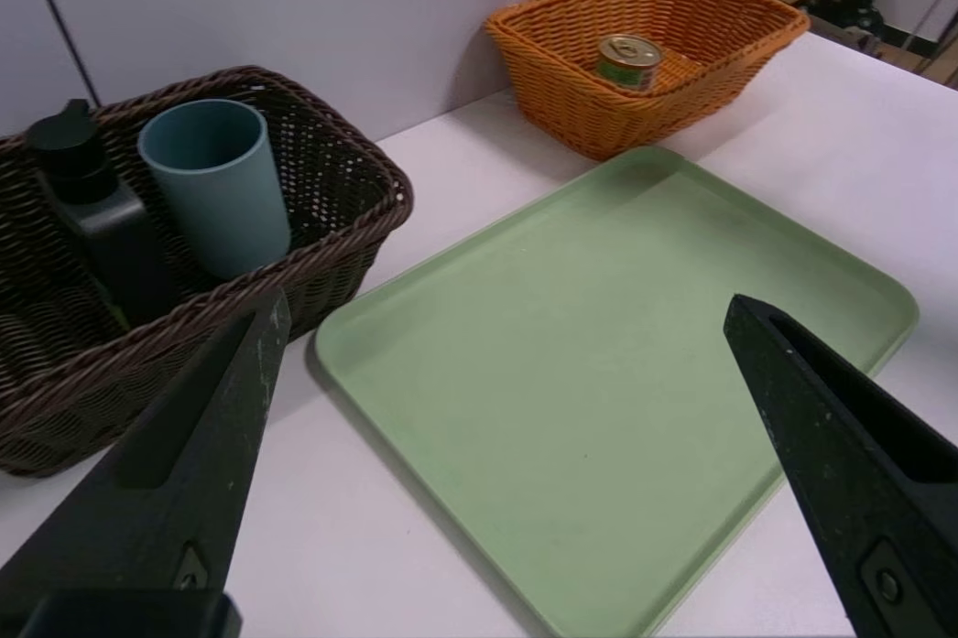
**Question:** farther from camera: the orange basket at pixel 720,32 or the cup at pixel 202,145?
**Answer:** the orange basket

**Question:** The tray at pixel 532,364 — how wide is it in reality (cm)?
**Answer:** approximately 26.9 cm

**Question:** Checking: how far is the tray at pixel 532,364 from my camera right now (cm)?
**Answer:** approximately 39.8 cm

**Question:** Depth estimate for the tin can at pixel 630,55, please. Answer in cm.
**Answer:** approximately 58.9 cm

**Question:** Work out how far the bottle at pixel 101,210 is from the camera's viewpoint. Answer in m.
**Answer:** approximately 0.310 m

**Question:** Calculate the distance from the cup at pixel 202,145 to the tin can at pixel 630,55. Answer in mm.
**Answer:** approximately 425 mm

